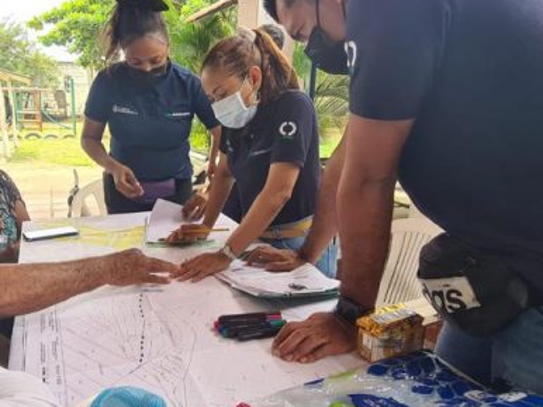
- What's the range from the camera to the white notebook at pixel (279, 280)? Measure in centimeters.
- Close to 121.2 cm.
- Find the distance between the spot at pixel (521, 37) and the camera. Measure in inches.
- The camera is 28.5 in from the spot at pixel (521, 37).
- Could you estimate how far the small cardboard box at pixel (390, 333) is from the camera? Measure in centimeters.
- Roughly 87.5 cm.
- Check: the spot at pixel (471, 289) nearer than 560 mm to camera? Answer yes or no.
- no
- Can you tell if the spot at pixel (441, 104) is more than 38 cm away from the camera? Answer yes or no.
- yes
